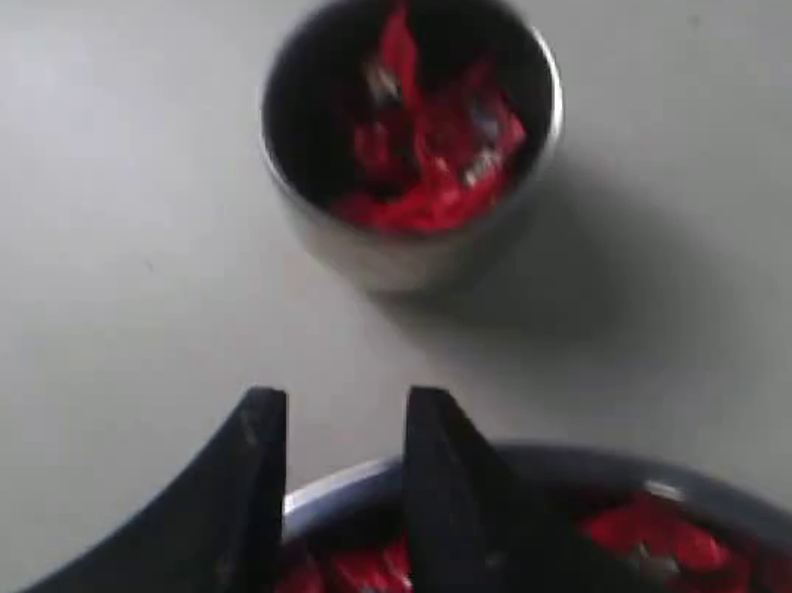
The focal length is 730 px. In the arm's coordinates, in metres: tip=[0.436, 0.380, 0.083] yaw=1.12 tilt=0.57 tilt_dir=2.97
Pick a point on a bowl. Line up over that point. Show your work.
Bowl: at (462, 24)
Going straight down, the gripper lands at: (398, 417)
Gap right in the image ≈ 0.019 m
Gap up in the image ≈ 0.091 m
Image right, in the arm's axes = (cos(yaw), sin(yaw)) = (cos(1.12), sin(1.12)) = (0.436, 0.900)
Image up, in the arm's axes = (-sin(yaw), cos(yaw)) = (-0.900, 0.436)
Move = gap right · image right + gap up · image up = 0.019 · (0.436, 0.900) + 0.091 · (-0.900, 0.436) = (-0.074, 0.057) m
New position = tip + move = (0.436, 0.380) + (-0.074, 0.057) = (0.362, 0.437) m
Length of the move = √((-0.074)² + 0.057²) = 0.093 m
Lined up before the move (within 0.02 m)? 0.093 ≥ 0.02, so no
